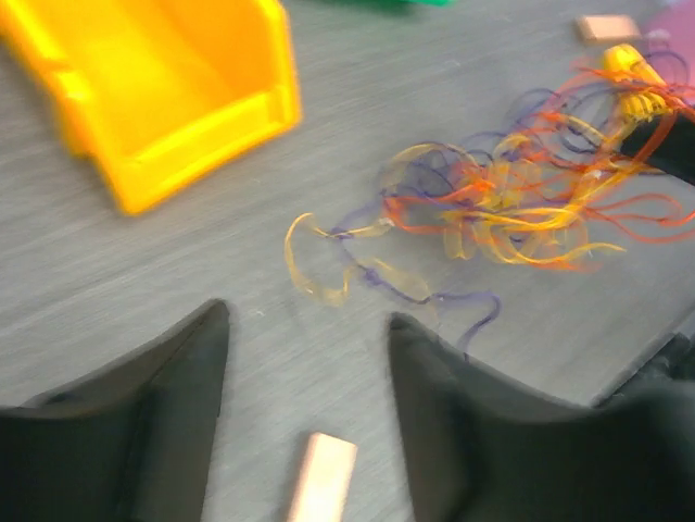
- What's the spacing between the jaw tips and the yellow bin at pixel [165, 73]? Answer in centimeters. Answer in JSON.
- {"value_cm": 22.6}
- distance gripper fingertips→the small wooden block at pixel [321, 489]? Answer in centimeters. Answer in JSON.
- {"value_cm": 14.1}
